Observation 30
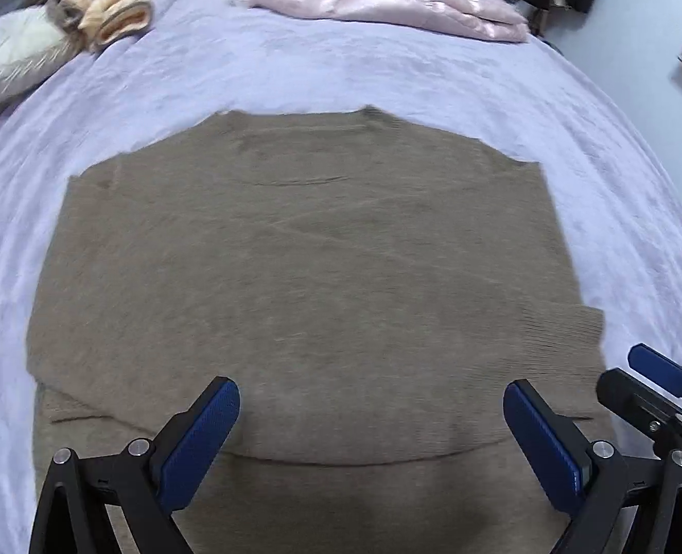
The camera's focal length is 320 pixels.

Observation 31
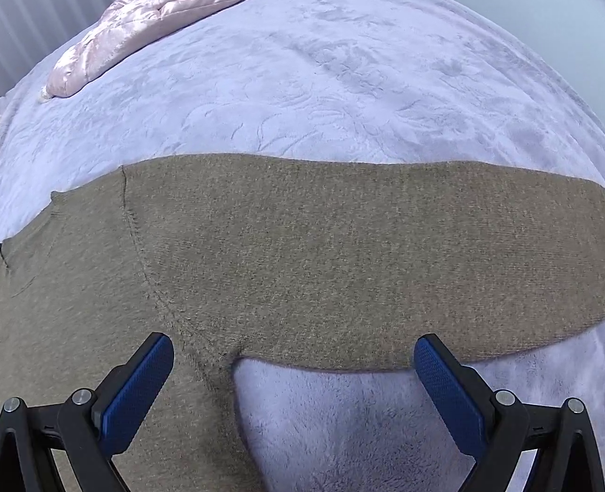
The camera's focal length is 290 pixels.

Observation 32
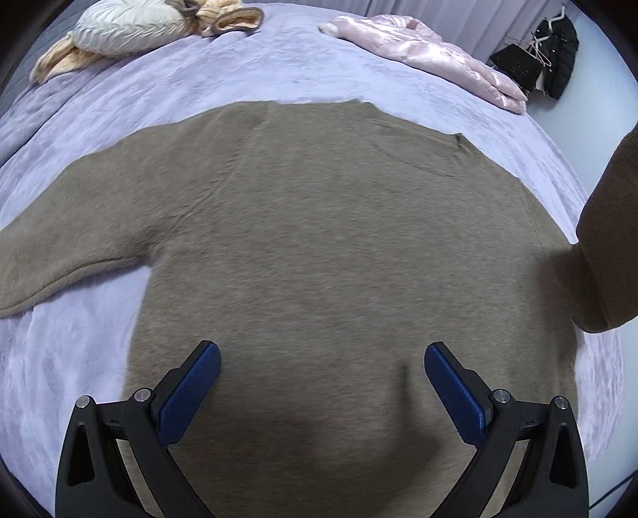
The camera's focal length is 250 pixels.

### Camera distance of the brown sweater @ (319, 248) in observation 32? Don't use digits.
Fifteen centimetres.

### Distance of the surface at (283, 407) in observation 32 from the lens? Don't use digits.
Eleven centimetres.

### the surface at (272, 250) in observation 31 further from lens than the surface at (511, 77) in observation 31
No.

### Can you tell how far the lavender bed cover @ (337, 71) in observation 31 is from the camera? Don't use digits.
Twenty-four centimetres.

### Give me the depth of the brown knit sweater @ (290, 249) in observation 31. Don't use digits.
Seventeen centimetres.

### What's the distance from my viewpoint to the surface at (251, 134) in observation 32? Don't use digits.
Eighteen centimetres.

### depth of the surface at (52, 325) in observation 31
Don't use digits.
Seventeen centimetres.

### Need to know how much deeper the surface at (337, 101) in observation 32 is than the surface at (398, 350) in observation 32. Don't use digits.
Ten centimetres.

